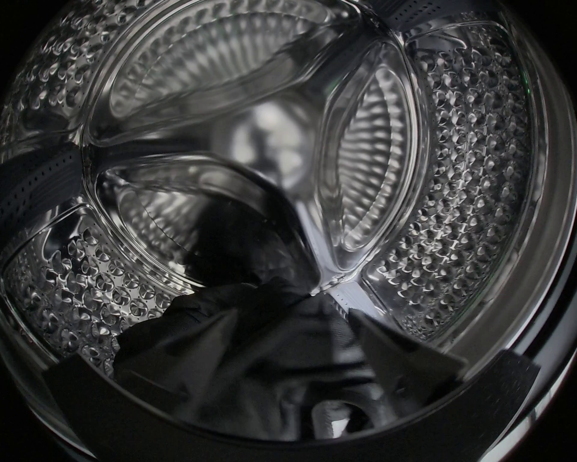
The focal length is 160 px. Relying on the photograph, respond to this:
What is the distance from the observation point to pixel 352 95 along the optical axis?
126 millimetres

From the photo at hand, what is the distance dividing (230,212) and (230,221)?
0.015m

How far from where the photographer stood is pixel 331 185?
0.174 meters

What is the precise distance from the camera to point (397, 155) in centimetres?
20.2

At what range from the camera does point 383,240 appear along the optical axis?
0.851 feet

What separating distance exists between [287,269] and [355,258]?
0.409ft

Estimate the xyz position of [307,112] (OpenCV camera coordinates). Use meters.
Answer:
(0.018, -0.111, 0.124)

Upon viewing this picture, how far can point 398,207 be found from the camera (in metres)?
0.236

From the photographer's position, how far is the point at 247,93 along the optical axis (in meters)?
0.107

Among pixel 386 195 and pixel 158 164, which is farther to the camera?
pixel 386 195

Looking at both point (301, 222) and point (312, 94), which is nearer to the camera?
point (312, 94)

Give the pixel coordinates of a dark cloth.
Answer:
(252, 351)

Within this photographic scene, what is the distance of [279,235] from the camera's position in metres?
0.206

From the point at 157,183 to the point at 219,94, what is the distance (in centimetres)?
11.5

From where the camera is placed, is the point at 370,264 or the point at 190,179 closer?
the point at 190,179

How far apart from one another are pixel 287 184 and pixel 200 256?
0.563 ft

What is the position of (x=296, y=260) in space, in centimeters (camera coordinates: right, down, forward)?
(1.3, 4.6, 23.6)

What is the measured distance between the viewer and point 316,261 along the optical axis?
0.760 feet
